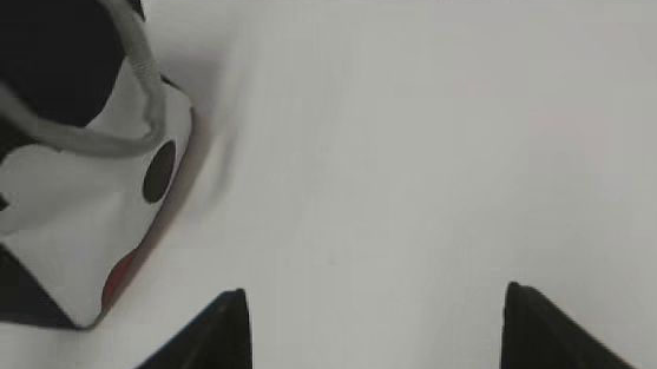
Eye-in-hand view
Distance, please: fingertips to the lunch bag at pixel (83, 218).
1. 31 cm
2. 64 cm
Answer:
1. 31 cm
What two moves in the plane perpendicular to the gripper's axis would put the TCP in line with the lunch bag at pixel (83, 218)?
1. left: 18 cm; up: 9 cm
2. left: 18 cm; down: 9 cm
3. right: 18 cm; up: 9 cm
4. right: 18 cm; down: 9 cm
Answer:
2. left: 18 cm; down: 9 cm
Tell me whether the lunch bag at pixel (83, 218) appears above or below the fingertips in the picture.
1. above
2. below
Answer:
1. above
